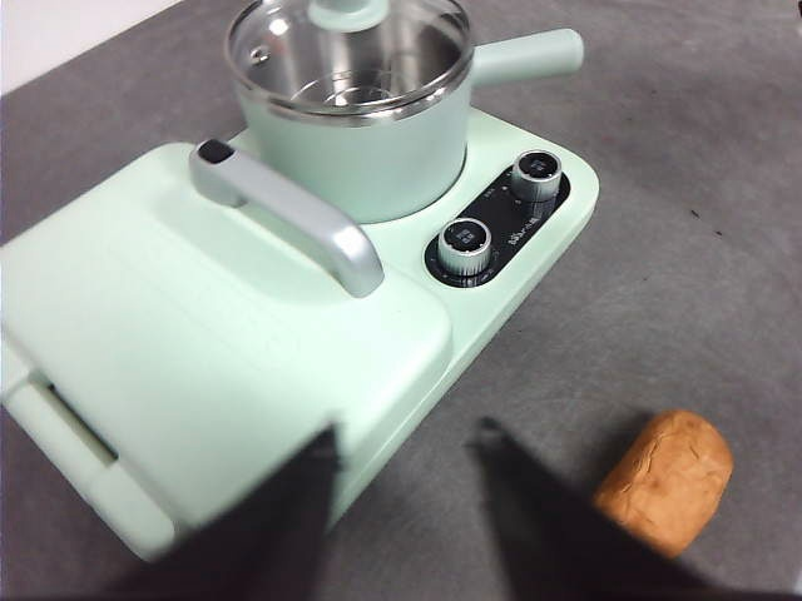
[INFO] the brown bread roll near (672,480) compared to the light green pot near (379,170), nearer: The brown bread roll.
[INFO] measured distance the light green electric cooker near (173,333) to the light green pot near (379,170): 15.2 cm.
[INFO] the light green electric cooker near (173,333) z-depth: 30.6 cm.
